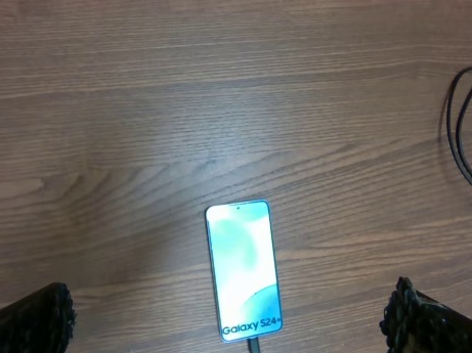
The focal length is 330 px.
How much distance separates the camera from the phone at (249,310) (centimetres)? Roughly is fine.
Its depth is about 39 centimetres.

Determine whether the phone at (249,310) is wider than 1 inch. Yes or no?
yes

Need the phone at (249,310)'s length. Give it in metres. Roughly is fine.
I'd guess 0.16 metres.

